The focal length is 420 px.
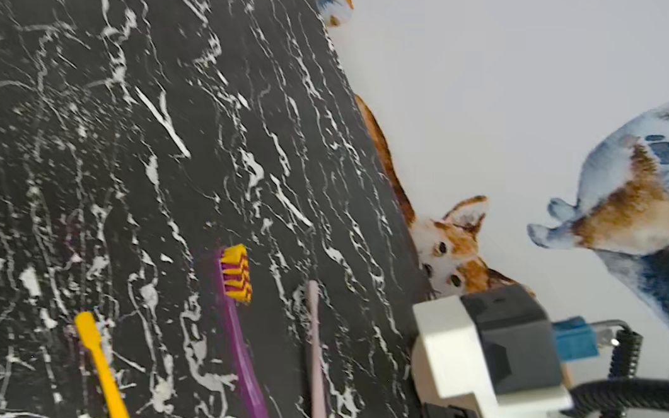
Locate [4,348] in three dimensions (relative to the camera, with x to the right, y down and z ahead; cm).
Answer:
(-21.5, 8.6, 23.3)

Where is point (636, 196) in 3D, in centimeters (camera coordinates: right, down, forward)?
(31.7, -1.1, 56.1)

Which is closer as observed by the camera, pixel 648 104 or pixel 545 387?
pixel 545 387

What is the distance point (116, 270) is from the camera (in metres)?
0.308

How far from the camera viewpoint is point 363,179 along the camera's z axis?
61.3 cm

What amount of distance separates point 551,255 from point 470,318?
479 millimetres

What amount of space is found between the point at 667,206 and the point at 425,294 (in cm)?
26.1

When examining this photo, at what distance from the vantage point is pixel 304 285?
0.460 metres

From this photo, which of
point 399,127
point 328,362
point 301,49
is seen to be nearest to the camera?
point 328,362

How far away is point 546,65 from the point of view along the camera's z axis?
589 mm

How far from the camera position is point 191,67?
443 mm

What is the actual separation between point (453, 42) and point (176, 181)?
445mm

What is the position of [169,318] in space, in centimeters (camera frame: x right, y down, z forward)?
(-13.8, 8.6, 33.0)

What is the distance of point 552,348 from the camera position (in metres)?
0.172

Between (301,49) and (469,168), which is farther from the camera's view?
(469,168)

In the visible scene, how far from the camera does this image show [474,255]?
2.182ft

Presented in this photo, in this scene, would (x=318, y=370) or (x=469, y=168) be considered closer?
(x=318, y=370)

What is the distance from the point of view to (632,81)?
55.1 cm

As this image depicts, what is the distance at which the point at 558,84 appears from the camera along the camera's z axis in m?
0.587

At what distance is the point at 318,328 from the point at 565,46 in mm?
423

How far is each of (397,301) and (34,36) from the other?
488mm

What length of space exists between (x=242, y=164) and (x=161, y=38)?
0.502 feet

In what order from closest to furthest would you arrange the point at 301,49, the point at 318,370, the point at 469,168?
the point at 318,370
the point at 301,49
the point at 469,168
